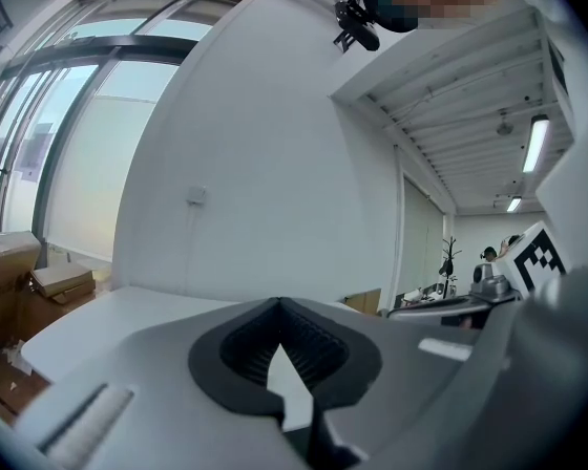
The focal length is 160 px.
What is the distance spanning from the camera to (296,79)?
974 mm

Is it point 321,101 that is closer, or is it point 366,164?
point 321,101

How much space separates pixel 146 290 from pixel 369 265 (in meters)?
1.603

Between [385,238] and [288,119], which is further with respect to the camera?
[385,238]

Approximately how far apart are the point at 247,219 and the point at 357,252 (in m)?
0.934

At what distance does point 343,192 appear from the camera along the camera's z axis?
120.2 cm

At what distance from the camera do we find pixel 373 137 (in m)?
1.504

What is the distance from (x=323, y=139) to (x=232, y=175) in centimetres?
77.8

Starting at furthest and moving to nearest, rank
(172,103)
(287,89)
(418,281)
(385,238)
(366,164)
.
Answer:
1. (418,281)
2. (385,238)
3. (366,164)
4. (287,89)
5. (172,103)

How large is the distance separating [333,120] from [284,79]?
53.6 centimetres

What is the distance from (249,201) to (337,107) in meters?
1.263

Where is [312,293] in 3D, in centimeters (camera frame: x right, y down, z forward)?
(12.6, 39.6, 105.6)

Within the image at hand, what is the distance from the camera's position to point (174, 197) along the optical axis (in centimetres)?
64.0

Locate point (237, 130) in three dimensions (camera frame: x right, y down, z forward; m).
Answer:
(-0.320, -0.604, 0.774)

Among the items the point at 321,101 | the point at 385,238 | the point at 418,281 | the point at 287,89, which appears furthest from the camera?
the point at 418,281

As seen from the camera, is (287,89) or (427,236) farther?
(427,236)

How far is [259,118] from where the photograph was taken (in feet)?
2.747

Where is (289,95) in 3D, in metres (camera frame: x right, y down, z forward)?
(-0.019, -1.038, 0.941)

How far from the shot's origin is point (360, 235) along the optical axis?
1.313m

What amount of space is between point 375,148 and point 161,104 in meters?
1.910

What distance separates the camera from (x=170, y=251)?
0.641 m

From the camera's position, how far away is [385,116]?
1.490 m

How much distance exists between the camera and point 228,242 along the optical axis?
2.570ft
